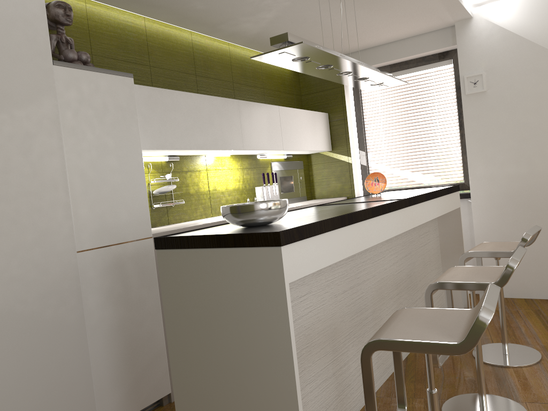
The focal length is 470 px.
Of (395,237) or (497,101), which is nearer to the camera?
(395,237)

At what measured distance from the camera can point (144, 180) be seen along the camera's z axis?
2.95 m

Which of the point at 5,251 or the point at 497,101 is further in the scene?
the point at 497,101

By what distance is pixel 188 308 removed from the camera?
2008mm

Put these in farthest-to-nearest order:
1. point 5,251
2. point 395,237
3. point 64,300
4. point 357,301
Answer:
1. point 395,237
2. point 357,301
3. point 64,300
4. point 5,251

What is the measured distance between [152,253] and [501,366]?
91.5 inches

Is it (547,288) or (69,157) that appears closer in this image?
(69,157)

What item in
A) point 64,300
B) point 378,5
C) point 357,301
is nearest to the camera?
point 64,300

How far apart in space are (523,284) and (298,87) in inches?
125

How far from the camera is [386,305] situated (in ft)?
10.2

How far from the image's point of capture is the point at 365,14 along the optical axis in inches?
159

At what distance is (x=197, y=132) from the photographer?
3.58 meters

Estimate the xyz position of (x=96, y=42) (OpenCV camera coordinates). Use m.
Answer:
(-1.23, -1.13, 3.28)

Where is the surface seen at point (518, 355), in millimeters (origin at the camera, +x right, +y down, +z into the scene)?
(1613, 991, 3134)

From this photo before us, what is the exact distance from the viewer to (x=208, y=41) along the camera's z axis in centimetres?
429

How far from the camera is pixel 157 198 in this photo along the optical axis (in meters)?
3.65

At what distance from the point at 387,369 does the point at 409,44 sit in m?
3.36

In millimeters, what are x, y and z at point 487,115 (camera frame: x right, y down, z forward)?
(2009, -848, 4460)

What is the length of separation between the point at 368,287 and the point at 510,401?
3.12ft

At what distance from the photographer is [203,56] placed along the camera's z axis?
422 cm

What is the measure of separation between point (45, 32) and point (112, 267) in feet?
4.28

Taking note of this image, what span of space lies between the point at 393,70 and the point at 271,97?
137cm

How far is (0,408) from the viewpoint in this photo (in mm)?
2155
